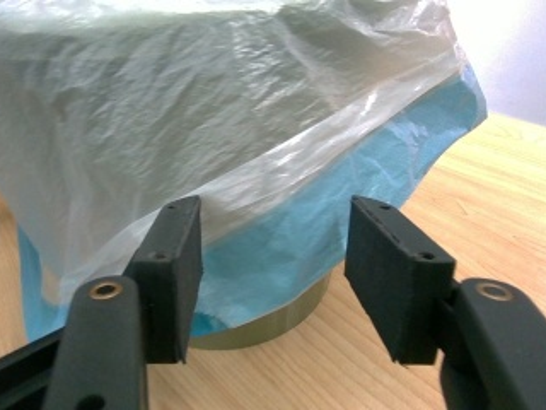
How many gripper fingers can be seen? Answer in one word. Two
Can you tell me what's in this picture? A black gripper is in front of a crinkled, see-through plastic sheet with a blue layer, draped over a rounded olive-gold object on a wooden surface.
Which one is more distant from the lens: the spot at (524, 270) or the white bag @ (181, 103)? the spot at (524, 270)
Estimate how far the spot at (156, 62) lies from the white bag @ (181, 103) in the physical scene. 1.7 centimetres
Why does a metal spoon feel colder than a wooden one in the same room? Metal conducts heat away from your hand faster than wood does.
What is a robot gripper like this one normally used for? It is used to grasp, hold and move objects.
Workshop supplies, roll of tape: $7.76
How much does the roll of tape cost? It costs $7.76.
